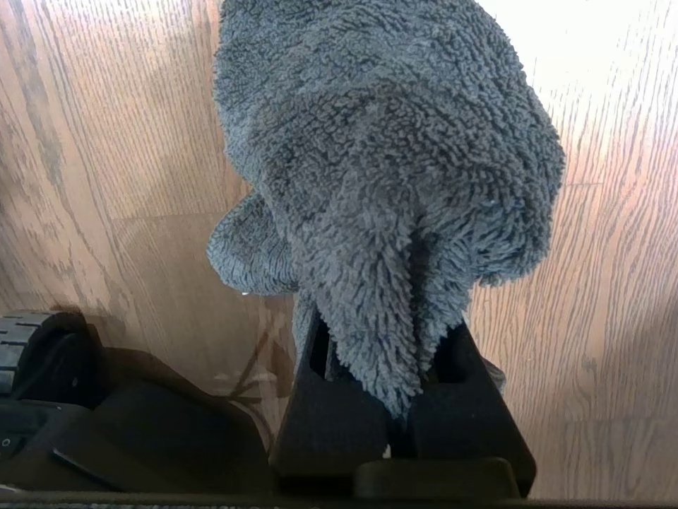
the surface at <652, 140> camera depth ... 18.0 in
sensor-to-surface at <517, 331> distance ... 21.5 in
sensor-to-surface at <162, 139> distance ... 17.6 in
the surface at <630, 57> z-depth ... 16.7 in
